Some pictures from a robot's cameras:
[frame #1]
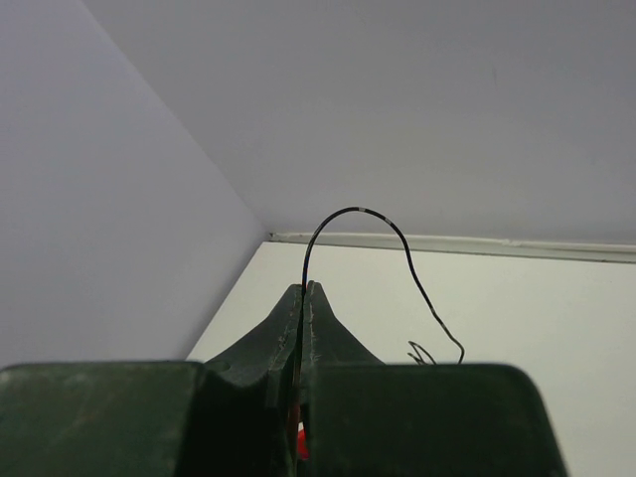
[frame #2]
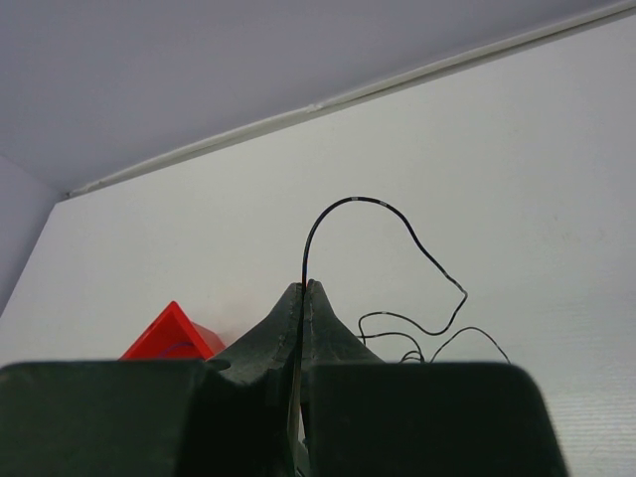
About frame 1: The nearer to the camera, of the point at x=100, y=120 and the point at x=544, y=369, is the point at x=544, y=369.
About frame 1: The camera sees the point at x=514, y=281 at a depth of 65.4cm.
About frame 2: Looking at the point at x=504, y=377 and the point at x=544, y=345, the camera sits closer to the point at x=504, y=377.
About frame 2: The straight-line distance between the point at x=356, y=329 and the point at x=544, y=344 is 17.0cm.
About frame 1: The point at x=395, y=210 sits 78.9cm from the camera.
